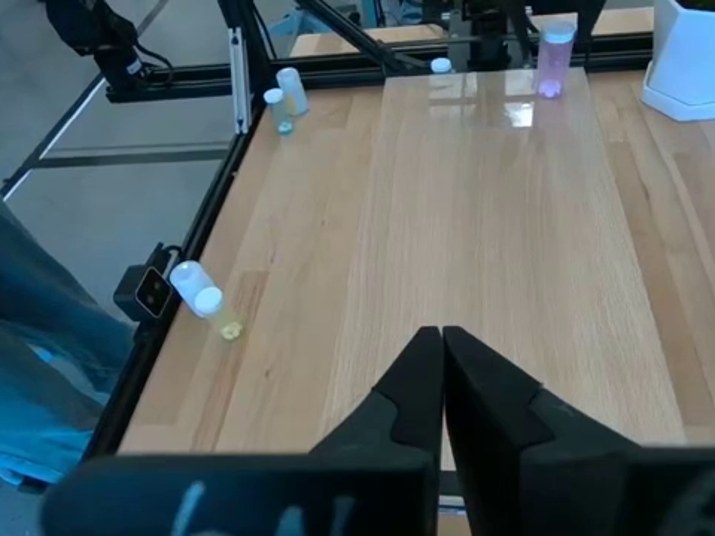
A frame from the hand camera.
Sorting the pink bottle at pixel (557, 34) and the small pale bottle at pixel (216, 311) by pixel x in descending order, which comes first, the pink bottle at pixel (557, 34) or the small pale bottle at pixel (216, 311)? the pink bottle
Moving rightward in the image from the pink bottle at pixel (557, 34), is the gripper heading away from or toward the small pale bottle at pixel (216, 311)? away from
